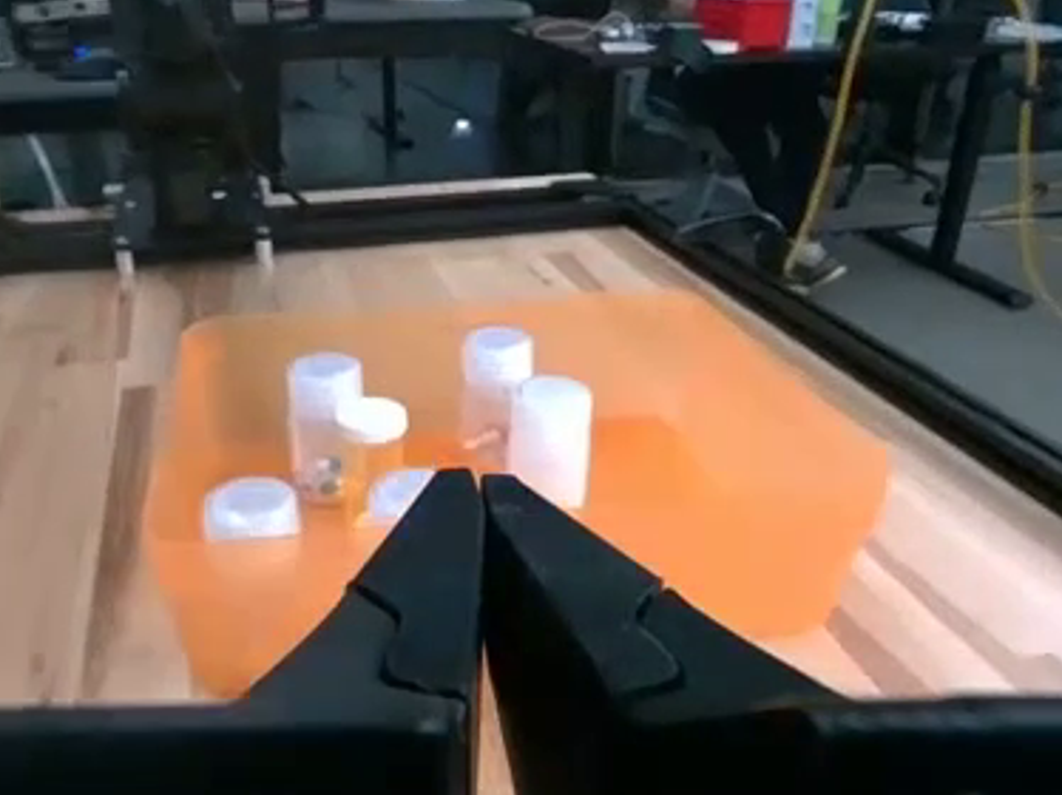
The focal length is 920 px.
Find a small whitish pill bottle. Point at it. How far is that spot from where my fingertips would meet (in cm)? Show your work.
Where the fingertips would meet: at (488, 507), depth ≈ 10.9 cm
Small whitish pill bottle: at (325, 373), depth ≈ 38.8 cm
Forward = object depth - fingertip depth = 38.8 - 10.9 = 27.9 cm
Right of the fingertips ≈ -4.2 cm
Down from the fingertips ≈ -0.9 cm
Distance = √(forward² + right² + down²) = √(27.9² + (-4.2)² + (-0.9)²) = 28.2 cm
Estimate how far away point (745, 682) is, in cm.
5.9
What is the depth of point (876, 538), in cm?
38.7
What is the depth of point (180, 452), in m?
0.37
